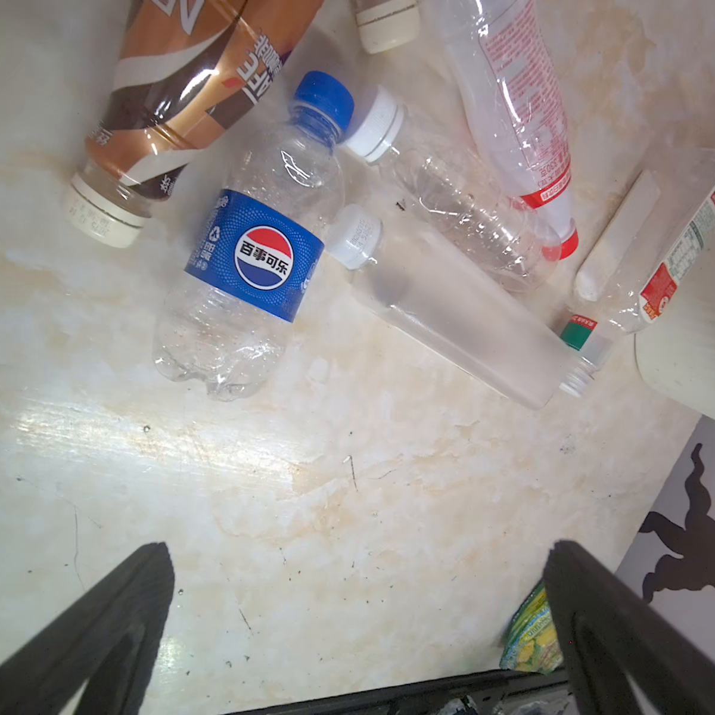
To center the gripper on the blue-labelled bottle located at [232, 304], go left or right? -> Left
From the fingertips, how far forward (along the gripper axis) is the blue-labelled bottle? I need it in centimetres. -> 11.5 centimeters
Determine the vertical component, in the gripper camera image, of the blue-labelled bottle's offset from the gripper's pointing line. I need it in centimetres. -> 1.8 centimeters up
